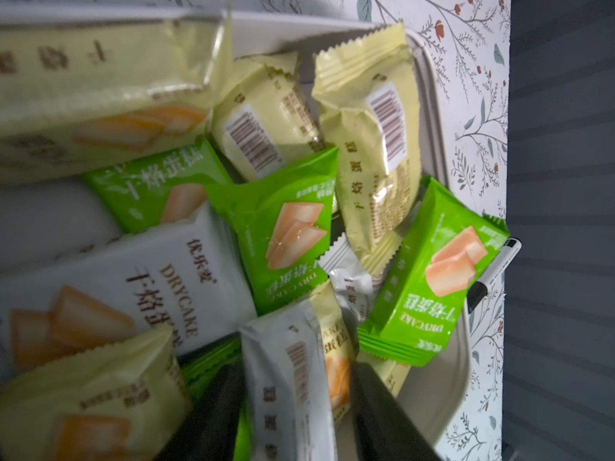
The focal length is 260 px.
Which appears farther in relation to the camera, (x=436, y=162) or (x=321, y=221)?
(x=436, y=162)

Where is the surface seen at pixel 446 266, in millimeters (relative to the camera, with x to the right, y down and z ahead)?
(63, 15, 122)

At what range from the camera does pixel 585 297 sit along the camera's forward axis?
0.346 meters

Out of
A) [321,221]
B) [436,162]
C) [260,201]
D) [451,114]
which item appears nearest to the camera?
[260,201]

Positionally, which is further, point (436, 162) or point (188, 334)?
point (436, 162)

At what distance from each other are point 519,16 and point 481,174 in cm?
25.6

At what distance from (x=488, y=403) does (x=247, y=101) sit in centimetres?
42.0

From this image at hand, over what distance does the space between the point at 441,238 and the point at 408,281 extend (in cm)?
2.3

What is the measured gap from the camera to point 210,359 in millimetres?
94

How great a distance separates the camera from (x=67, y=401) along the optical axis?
63 millimetres

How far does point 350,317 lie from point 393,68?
111mm

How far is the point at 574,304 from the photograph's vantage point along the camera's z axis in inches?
13.94

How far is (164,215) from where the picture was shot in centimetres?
9.2

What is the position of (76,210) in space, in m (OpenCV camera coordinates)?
(-0.083, -0.007, 0.088)

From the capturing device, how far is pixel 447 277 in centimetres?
12.4

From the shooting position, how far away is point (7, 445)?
0.060 m

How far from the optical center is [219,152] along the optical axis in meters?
0.109

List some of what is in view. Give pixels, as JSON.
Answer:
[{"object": "white cookie packet", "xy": [287, 399]}]
